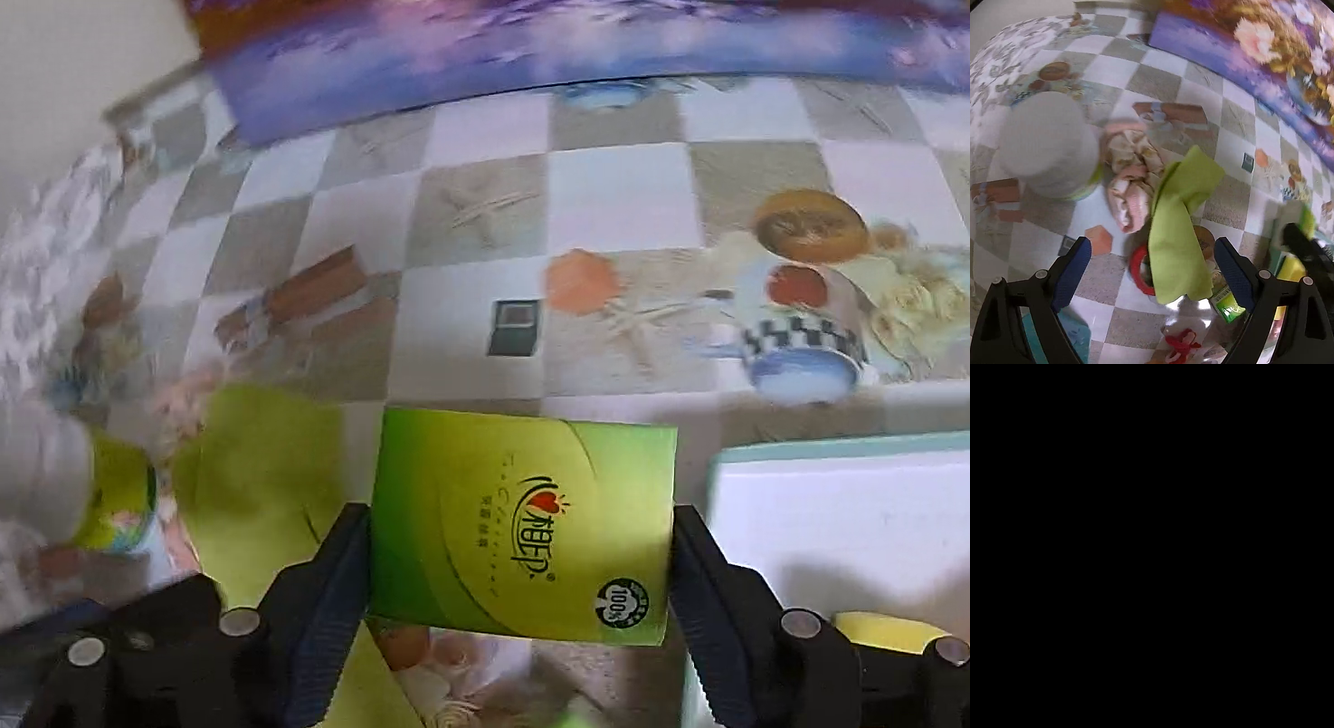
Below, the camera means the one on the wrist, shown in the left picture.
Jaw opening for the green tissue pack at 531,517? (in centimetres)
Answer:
6
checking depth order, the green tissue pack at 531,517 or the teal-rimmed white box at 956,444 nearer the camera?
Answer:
green tissue pack
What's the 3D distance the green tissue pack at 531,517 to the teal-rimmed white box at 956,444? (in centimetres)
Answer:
15
